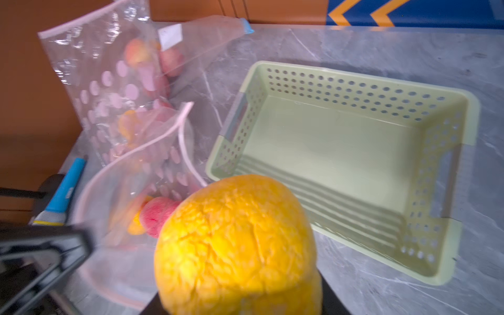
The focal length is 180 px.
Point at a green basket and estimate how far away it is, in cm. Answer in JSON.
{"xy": [359, 140], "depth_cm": 29.9}
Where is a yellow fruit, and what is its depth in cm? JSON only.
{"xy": [235, 255], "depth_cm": 5.4}
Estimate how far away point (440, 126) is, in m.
0.237
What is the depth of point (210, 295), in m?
0.051
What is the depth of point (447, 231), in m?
0.176
